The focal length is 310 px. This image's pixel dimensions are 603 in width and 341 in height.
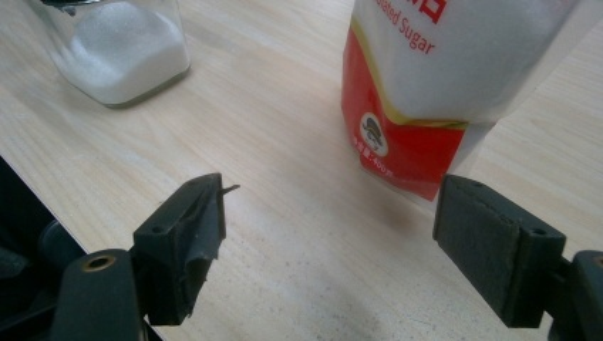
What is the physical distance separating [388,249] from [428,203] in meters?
0.039

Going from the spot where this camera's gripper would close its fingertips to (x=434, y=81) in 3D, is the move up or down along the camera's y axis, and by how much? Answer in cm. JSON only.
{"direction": "up", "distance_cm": 3.8}

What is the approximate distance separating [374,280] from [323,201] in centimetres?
4.9

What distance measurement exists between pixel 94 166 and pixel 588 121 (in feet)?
1.111

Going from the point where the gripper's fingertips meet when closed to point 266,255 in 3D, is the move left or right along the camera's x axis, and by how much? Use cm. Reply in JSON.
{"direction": "left", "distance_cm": 2.6}

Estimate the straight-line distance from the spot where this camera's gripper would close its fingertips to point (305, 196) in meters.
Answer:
0.061

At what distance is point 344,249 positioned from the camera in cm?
15.5

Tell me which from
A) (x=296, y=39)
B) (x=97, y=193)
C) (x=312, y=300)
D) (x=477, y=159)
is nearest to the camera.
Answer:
(x=312, y=300)

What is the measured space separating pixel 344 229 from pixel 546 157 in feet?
0.495

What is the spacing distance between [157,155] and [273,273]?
101 millimetres

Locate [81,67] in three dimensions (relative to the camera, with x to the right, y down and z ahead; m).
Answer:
(-0.132, -0.062, 0.184)

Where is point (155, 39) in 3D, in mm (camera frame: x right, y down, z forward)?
(-93, -84, 196)

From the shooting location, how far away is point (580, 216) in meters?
0.175

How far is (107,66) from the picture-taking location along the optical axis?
0.608 ft

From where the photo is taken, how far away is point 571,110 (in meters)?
0.236

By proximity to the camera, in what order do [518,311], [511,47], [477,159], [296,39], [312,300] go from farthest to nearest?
[296,39], [477,159], [312,300], [511,47], [518,311]

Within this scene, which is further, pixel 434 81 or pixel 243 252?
pixel 243 252

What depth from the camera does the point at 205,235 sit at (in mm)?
81

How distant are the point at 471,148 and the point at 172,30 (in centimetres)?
19.0

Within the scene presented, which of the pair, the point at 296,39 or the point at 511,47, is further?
the point at 296,39

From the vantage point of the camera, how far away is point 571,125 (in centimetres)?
22.4

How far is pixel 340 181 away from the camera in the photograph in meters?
0.180

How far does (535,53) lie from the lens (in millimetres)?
88

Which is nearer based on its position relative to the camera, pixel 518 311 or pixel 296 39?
pixel 518 311

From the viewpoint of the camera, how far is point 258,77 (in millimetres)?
236

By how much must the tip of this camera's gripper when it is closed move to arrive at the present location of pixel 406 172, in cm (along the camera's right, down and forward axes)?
(4.2, -0.5, 3.6)

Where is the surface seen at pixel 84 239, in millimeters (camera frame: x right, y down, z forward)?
(-106, 34, 151)
